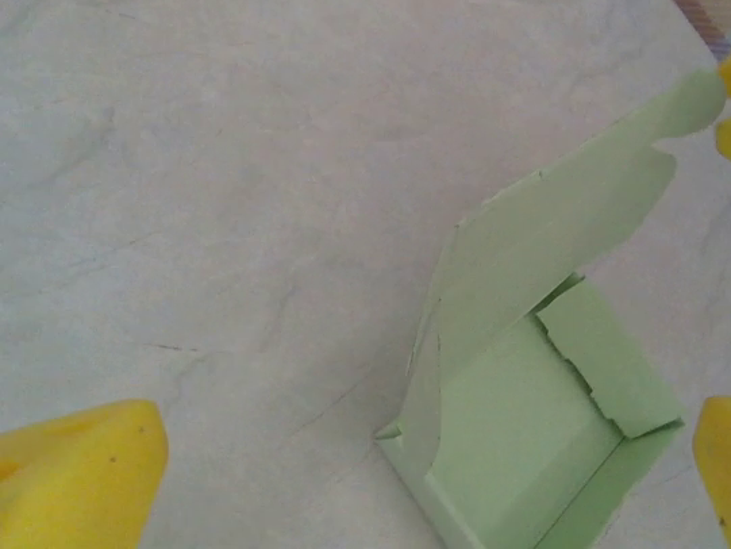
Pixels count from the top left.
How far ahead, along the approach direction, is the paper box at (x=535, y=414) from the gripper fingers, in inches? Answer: 6.6
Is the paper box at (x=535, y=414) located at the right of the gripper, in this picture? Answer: Yes
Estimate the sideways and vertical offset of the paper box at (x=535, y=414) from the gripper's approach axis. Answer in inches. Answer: right 2.6, then down 6.7
